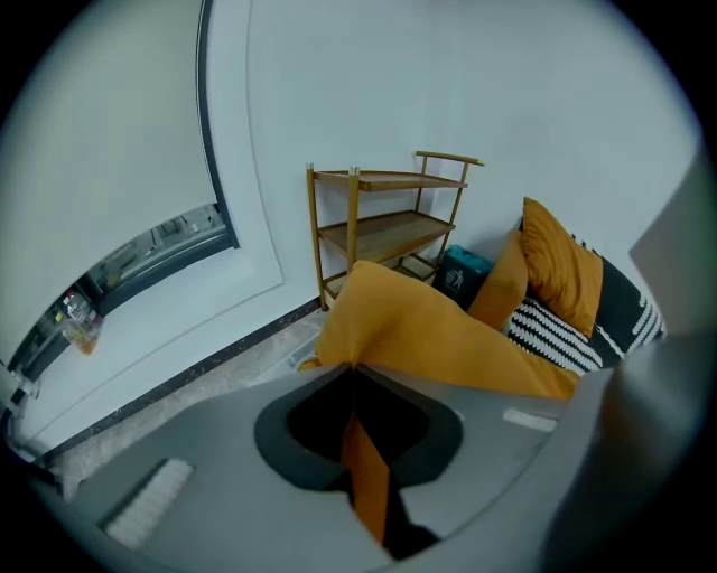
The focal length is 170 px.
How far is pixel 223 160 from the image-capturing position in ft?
1.039

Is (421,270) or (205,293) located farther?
(421,270)

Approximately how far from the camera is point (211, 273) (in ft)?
1.628

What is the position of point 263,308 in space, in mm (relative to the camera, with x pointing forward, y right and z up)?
(662, -404, -102)

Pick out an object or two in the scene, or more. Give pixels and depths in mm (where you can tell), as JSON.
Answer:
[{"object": "pillow", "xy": [438, 335]}, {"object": "dark bag", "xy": [462, 275], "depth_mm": 858}, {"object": "striped cover", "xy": [555, 335]}, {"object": "wooden shelf", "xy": [385, 223], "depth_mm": 773}]

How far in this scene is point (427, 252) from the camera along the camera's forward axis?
104.0 cm

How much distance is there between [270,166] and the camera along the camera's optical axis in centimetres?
41.5

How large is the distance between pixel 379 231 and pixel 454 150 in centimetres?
69.5

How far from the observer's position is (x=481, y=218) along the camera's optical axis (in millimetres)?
807

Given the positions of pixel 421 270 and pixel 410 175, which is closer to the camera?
pixel 410 175

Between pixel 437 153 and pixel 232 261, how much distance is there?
106.0cm

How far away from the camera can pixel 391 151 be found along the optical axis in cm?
66.1

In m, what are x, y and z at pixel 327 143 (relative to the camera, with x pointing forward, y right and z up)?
(0.481, -0.107, 0.490)

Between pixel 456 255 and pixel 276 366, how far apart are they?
3.313ft

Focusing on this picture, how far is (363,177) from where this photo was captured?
1.732ft

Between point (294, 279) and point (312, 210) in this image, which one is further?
point (294, 279)

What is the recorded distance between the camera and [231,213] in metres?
0.414

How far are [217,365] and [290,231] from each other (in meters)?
0.706
